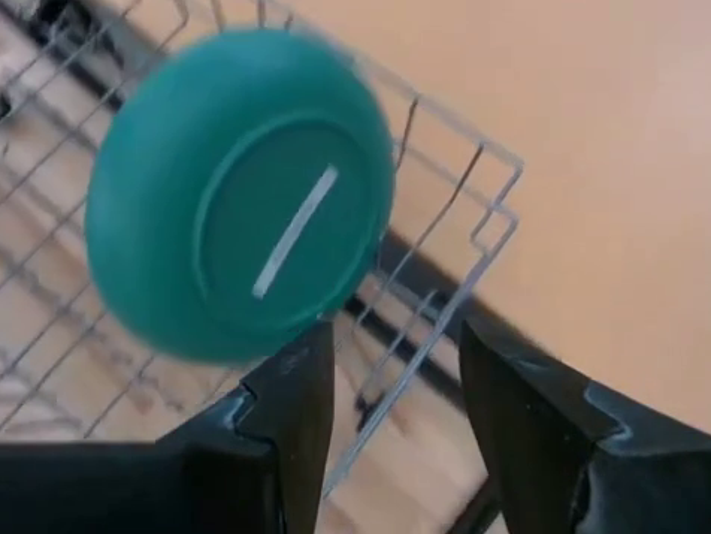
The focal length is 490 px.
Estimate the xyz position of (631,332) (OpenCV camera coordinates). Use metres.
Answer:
(0.271, 0.065, 0.483)

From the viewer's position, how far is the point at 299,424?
0.077 meters

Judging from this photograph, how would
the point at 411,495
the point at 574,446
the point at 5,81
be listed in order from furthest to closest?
the point at 5,81, the point at 411,495, the point at 574,446

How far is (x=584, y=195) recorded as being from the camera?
1.735ft

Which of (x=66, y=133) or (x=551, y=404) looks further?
(x=66, y=133)

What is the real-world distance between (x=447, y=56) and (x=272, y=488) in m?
0.594

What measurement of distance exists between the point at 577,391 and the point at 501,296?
434mm

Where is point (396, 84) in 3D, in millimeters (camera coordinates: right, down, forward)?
(47, -211, 561)

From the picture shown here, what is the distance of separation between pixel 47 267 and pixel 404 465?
0.412 m

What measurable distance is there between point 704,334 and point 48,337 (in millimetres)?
651

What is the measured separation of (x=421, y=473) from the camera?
44.2 cm

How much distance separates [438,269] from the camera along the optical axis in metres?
0.490

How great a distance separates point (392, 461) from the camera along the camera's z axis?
446 millimetres

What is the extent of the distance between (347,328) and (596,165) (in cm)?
33.1

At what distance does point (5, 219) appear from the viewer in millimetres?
509

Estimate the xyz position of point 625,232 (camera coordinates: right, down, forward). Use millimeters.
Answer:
(284, -36, 516)

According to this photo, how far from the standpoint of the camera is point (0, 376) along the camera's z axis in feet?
1.509

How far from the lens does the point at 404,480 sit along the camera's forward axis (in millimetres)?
441

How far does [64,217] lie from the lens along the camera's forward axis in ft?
1.673

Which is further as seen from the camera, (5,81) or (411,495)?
(5,81)

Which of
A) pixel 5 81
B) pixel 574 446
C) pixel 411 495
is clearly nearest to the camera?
pixel 574 446

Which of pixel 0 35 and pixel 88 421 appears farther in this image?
pixel 0 35

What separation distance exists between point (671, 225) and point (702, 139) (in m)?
0.119
